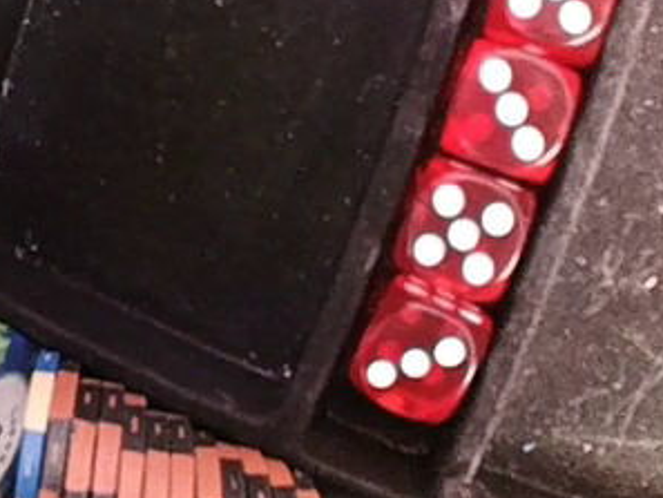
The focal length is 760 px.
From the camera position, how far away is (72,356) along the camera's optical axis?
0.112m

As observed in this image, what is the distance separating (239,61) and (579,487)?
8.7 centimetres

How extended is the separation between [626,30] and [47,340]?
0.315ft

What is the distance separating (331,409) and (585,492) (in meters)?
0.045

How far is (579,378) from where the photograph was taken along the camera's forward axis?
4.49 inches

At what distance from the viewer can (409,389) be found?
0.341 feet

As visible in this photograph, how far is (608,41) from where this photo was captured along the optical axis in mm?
95

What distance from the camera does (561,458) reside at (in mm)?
117

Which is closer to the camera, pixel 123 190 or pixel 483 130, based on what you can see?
pixel 483 130

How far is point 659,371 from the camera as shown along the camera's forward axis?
0.112 metres

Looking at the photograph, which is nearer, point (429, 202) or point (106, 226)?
point (429, 202)

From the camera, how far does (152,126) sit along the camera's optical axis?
11.9 centimetres

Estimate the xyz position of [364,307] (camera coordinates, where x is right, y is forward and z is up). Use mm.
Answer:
(5, 106, -8)

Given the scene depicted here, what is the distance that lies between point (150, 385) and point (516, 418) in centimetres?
5.7

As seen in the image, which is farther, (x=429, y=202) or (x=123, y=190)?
(x=123, y=190)

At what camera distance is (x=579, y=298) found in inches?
4.42

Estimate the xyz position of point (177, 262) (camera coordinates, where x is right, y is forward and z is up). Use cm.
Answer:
(-2.5, 12.2, -0.2)

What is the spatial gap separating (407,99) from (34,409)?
0.218 feet

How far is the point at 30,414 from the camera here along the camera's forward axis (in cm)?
9.6

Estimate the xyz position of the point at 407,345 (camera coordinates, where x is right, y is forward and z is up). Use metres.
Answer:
(0.010, 0.103, -0.013)

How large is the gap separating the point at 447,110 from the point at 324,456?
5.2cm
